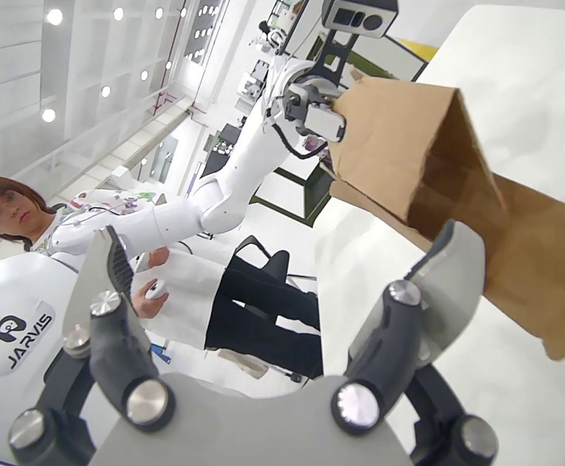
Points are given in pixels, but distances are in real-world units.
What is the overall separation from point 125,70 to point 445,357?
701.9cm

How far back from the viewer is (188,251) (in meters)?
0.949

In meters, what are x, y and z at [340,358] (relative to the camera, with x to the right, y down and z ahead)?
(0.096, 0.213, 0.492)

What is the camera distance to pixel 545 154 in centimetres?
28.3

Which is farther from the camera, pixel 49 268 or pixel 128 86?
pixel 128 86

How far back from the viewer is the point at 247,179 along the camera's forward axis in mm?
536

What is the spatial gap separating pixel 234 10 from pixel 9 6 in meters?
4.051

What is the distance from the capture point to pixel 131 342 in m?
0.071

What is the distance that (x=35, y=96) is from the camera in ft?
13.306

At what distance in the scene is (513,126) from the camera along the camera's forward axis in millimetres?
324

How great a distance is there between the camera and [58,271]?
1.360ft

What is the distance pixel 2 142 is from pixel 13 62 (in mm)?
1291

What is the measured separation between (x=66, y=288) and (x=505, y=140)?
634 mm

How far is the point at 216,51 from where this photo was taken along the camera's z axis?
5845mm

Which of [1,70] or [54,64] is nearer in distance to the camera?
[1,70]

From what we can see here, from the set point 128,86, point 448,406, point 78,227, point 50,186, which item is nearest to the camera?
point 448,406

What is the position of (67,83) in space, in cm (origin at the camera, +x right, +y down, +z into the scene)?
(-380.4, -263.1, 431.5)

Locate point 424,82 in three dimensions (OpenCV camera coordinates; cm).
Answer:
(27.6, -29.3, 52.0)

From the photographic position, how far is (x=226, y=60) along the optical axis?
230.87 inches

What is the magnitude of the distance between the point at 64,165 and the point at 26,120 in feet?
3.752

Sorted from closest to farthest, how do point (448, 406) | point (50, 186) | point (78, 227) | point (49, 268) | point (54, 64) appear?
point (448, 406)
point (49, 268)
point (78, 227)
point (54, 64)
point (50, 186)

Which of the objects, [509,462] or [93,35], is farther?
[93,35]

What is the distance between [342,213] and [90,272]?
0.625 metres
